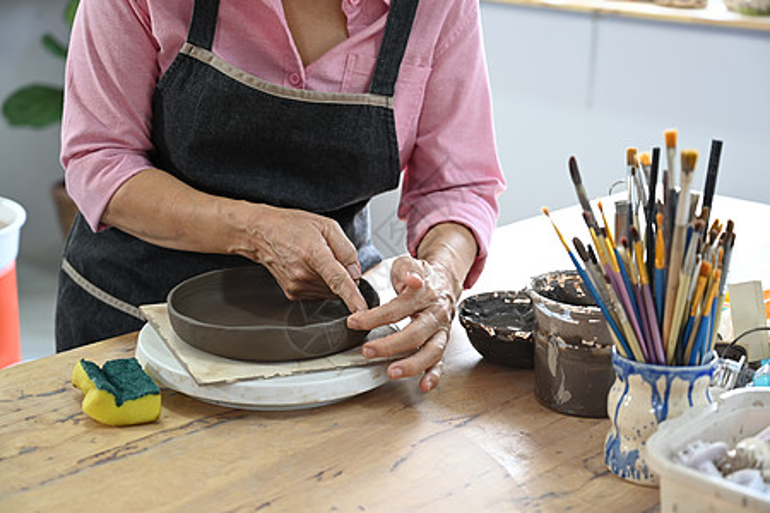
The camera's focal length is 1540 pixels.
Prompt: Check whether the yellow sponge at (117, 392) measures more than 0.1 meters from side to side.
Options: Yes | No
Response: No

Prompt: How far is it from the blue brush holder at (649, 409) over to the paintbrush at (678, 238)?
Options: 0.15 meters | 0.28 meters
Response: 0.15 meters

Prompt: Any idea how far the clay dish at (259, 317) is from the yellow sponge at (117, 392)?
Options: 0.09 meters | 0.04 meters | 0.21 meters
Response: 0.21 meters

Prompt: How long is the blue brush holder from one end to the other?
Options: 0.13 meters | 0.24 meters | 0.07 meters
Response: 0.13 meters

